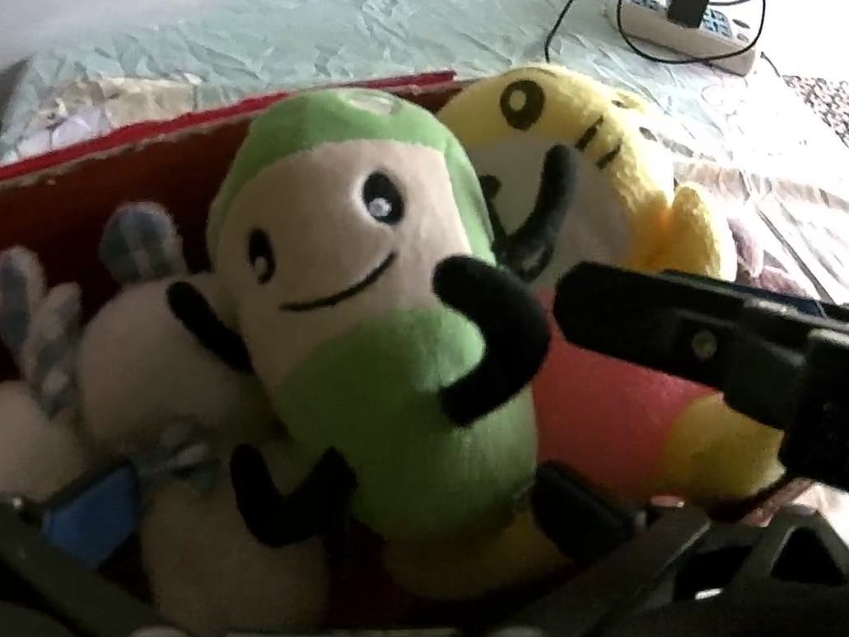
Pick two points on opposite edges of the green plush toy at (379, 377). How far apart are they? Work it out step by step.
True size ≈ 12.4 cm
Endpoints: (286, 100), (436, 544)
Size in pixels = sqrt((436 - 286)^2 + (544 - 100)^2) = 469 px
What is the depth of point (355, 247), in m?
0.141
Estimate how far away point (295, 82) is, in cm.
45.6
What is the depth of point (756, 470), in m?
0.126
